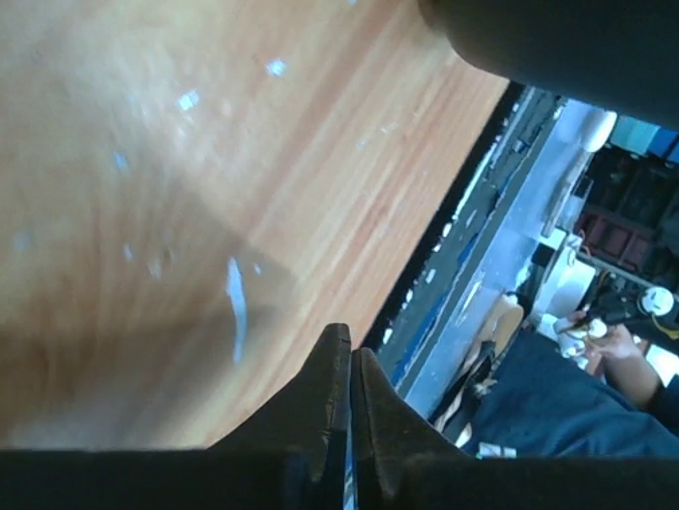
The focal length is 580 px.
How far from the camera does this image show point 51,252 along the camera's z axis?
76 mm

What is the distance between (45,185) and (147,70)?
19 millimetres

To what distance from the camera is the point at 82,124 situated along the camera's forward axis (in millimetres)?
71

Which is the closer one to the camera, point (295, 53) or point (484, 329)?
point (295, 53)

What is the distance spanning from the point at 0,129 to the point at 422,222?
0.18 m

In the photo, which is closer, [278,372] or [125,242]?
[125,242]

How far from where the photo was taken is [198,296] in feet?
0.36

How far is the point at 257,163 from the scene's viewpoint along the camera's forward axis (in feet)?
0.36

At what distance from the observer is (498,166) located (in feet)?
1.03

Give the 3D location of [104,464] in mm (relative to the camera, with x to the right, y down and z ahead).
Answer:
(-14, 12, 34)

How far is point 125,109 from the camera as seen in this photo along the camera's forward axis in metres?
0.08

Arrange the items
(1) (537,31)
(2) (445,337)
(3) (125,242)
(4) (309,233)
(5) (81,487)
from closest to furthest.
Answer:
(5) (81,487) → (3) (125,242) → (1) (537,31) → (4) (309,233) → (2) (445,337)

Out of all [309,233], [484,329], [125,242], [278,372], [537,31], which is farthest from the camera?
[484,329]

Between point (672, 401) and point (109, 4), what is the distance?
1.20 metres

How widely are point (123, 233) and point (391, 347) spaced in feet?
0.71

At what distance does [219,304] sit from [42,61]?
0.07 m

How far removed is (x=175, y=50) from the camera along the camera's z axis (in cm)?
7.8

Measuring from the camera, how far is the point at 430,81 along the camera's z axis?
16.8cm

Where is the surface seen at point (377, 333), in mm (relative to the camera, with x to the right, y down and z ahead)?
(17, 35, 258)

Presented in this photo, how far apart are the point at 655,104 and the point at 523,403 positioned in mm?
915

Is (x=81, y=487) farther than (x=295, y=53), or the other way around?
(x=295, y=53)

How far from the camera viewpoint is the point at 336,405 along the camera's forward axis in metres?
0.10

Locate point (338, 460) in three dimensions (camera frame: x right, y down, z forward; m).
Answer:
(0.000, 0.026, 0.073)
